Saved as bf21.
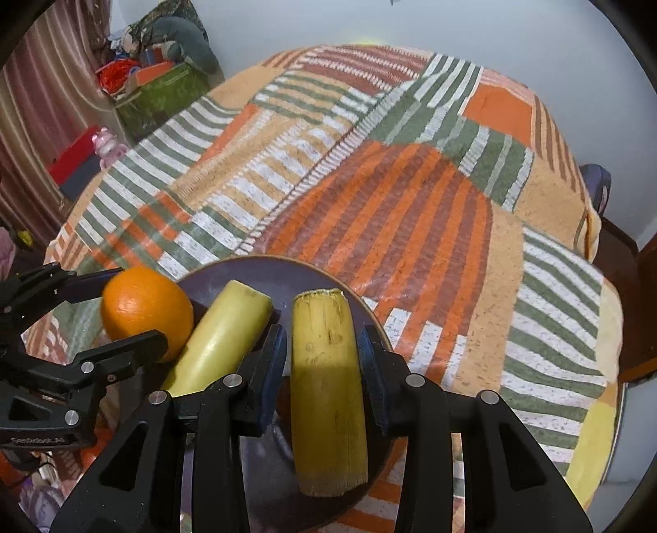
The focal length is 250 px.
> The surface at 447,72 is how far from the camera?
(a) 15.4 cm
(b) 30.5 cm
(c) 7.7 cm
(b) 30.5 cm
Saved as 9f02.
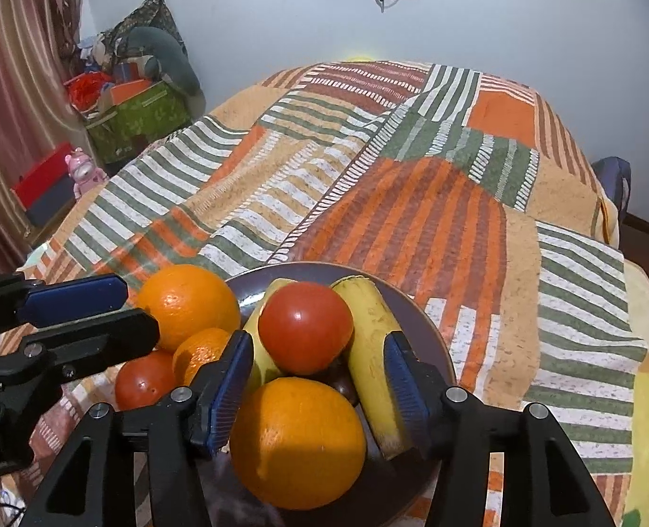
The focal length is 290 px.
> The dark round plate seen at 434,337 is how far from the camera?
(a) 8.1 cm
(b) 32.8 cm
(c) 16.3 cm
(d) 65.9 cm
(c) 16.3 cm
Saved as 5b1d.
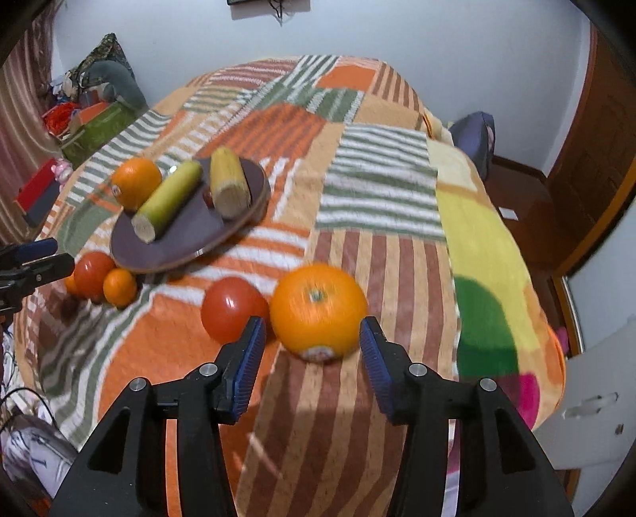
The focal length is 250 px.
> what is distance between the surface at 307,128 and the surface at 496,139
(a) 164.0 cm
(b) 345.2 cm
(a) 164.0 cm
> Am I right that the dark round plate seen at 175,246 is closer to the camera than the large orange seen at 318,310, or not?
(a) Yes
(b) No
(b) No
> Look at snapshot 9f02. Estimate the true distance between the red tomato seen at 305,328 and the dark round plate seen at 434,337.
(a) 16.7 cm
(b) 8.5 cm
(b) 8.5 cm
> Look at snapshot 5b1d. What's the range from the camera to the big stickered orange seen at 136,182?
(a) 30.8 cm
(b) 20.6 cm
(b) 20.6 cm
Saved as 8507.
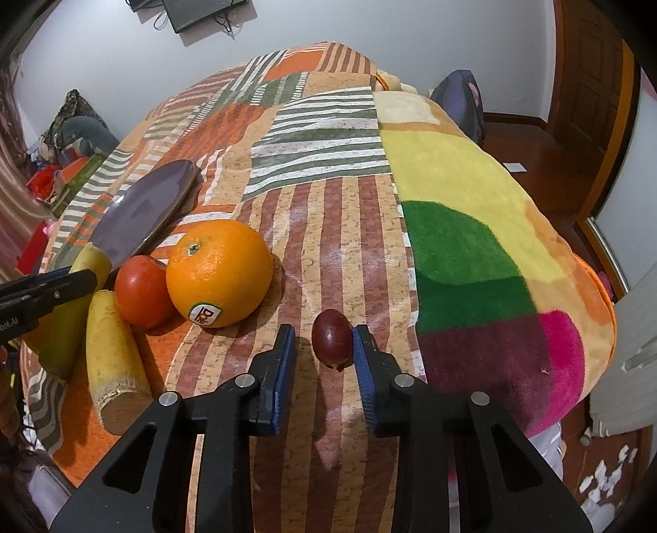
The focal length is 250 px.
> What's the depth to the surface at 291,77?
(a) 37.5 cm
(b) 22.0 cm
(a) 37.5 cm
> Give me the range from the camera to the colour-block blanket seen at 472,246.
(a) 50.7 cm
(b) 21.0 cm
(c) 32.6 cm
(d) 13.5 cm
(d) 13.5 cm
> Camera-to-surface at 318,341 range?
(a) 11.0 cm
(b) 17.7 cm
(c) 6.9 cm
(a) 11.0 cm
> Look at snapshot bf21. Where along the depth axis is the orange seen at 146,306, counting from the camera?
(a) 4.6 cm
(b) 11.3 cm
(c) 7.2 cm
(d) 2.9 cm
(b) 11.3 cm
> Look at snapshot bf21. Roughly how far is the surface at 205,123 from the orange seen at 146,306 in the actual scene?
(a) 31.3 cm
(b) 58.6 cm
(a) 31.3 cm
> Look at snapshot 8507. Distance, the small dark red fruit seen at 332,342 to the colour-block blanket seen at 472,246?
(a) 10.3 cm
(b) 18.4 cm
(a) 10.3 cm
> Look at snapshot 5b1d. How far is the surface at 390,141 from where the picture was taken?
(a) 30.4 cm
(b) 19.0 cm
(a) 30.4 cm
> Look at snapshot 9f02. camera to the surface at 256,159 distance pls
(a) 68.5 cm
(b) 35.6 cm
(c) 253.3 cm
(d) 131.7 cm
(b) 35.6 cm
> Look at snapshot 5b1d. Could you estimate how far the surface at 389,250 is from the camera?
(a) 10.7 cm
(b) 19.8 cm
(b) 19.8 cm
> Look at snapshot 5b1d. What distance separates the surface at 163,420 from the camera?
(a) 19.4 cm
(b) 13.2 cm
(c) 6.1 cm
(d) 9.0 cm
(c) 6.1 cm
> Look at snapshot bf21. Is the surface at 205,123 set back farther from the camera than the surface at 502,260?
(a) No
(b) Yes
(b) Yes
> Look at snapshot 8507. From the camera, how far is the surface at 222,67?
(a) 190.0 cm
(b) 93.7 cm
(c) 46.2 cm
(b) 93.7 cm
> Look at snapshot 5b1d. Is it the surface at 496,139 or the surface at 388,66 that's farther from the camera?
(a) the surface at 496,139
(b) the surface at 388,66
(a) the surface at 496,139
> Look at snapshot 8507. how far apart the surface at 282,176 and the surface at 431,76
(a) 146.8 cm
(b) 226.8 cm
(a) 146.8 cm
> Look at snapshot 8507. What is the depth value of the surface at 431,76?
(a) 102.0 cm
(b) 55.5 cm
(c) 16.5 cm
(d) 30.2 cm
(a) 102.0 cm
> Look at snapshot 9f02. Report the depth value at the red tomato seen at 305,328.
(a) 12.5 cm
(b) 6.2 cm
(a) 12.5 cm
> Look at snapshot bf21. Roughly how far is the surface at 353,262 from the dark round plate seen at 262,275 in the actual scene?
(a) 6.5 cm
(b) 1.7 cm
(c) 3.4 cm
(a) 6.5 cm
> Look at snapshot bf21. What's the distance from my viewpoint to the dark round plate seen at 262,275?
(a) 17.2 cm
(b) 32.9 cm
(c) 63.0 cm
(a) 17.2 cm
